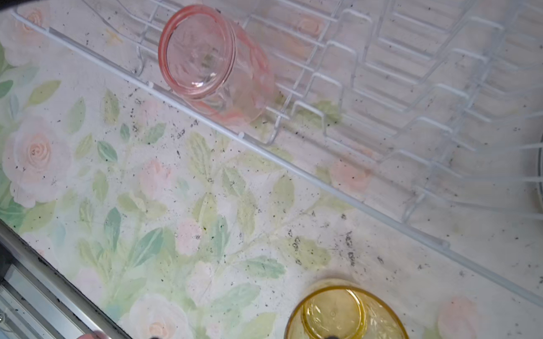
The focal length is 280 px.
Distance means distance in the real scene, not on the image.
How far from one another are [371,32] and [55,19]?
40.7cm

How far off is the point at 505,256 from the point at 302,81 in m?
0.244

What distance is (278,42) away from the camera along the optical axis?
327mm

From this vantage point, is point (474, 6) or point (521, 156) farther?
point (474, 6)

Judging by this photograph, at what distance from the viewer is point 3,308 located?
31.3cm

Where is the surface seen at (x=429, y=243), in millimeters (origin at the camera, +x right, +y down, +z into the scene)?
(146, 66, 276)

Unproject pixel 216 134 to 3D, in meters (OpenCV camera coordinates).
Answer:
(-0.065, -0.036, 0.319)

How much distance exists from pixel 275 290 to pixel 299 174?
4.53 inches

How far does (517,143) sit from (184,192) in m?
0.328

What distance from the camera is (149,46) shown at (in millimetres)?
348

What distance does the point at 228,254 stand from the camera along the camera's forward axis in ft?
0.971

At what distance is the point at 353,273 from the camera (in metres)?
0.281

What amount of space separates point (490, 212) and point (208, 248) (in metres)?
0.274

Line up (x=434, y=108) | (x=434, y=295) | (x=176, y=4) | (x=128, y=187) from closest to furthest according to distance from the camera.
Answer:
(x=434, y=295) → (x=434, y=108) → (x=128, y=187) → (x=176, y=4)

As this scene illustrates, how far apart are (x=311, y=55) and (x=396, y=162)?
138 millimetres

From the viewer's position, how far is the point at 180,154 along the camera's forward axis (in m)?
0.320

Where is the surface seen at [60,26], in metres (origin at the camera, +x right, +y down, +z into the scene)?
(-0.290, -0.182, 0.369)

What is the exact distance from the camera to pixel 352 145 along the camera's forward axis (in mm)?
301

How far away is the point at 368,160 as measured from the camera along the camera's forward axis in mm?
296

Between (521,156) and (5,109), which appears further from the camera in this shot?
(5,109)

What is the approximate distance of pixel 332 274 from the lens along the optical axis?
0.282 meters

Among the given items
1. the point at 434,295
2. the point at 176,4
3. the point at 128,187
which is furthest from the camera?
the point at 176,4

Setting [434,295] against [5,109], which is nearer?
[434,295]
